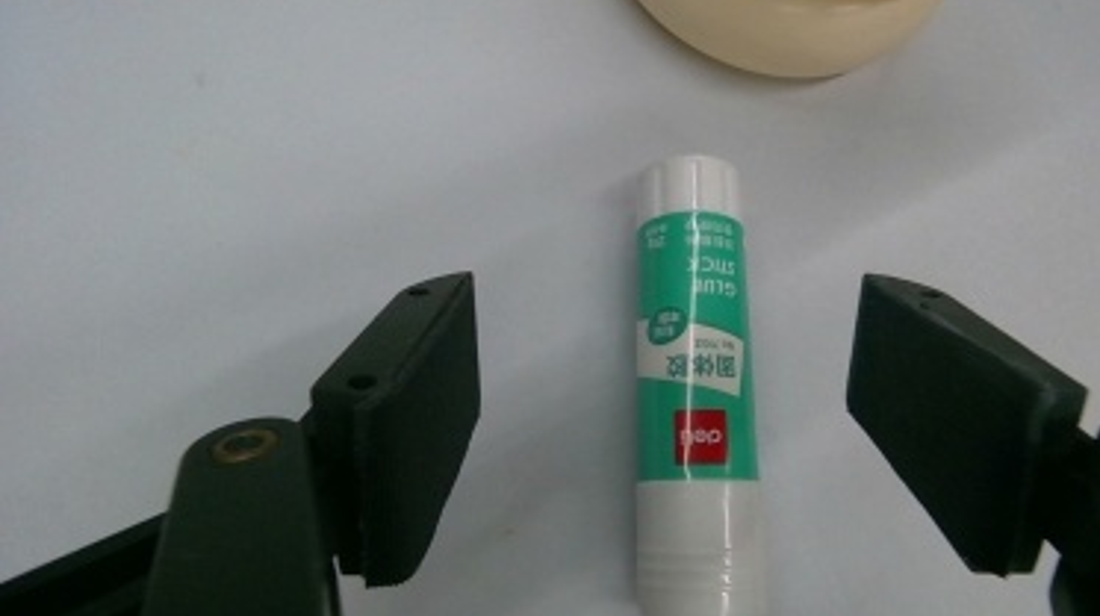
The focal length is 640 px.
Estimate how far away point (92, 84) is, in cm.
14.9
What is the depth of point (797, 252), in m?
0.17
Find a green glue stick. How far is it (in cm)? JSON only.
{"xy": [697, 493], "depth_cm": 12.7}
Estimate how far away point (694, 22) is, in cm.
16.4
